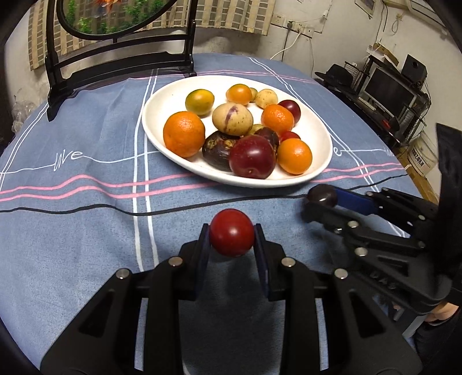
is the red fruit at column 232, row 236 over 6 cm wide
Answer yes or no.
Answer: No
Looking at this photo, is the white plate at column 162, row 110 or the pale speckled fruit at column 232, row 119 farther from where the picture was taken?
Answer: The white plate
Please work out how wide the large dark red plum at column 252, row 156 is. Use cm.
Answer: 3.8 cm
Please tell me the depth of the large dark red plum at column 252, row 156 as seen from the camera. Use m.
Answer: 0.135 m
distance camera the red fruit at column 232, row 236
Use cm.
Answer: 10.2 cm
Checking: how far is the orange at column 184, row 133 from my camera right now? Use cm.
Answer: 14.7 cm
